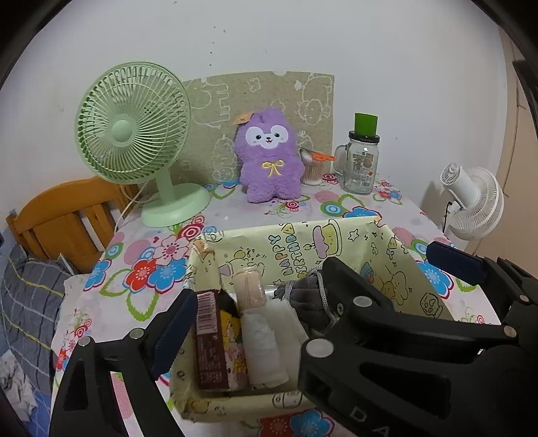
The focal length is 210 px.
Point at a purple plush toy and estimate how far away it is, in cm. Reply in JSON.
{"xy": [269, 157], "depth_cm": 39.5}
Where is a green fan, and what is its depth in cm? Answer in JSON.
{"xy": [135, 134], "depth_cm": 23.2}
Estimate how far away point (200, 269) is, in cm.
17.3
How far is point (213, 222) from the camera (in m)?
0.384
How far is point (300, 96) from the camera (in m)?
0.425
